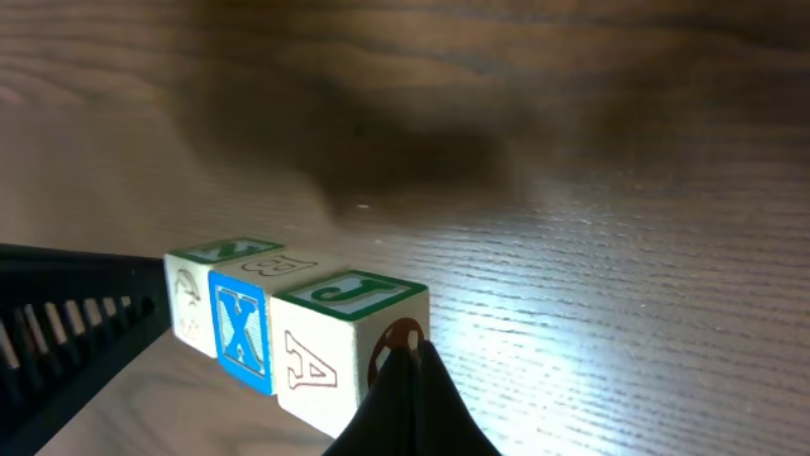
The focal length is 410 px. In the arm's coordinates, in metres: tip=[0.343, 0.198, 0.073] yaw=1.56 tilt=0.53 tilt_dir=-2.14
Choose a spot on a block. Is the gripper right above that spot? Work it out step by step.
Block: pixel (317, 361)
Where the gripper would land: (490, 284)
Error right in the image ≈ -0.017 m
Error up in the image ≈ 0.004 m
Image right, in the arm's axes = (cos(yaw), sin(yaw)) = (cos(1.56), sin(1.56)) = (0.011, 1.000)
Image up, in the arm's axes = (-sin(yaw), cos(yaw)) = (-1.000, 0.011)
Move = error right × image right + error up × image up = -0.017 × (0.011, 1.000) + 0.004 × (-1.000, 0.011) = (-0.004, -0.017) m
Target = tip + move = (0.343, 0.198) + (-0.004, -0.017) = (0.339, 0.181) m
Length of the move = √((-0.004)² + (-0.017)²) = 0.017 m
Lined up (within 0.02 m)? 0.017 < 0.02, so yes
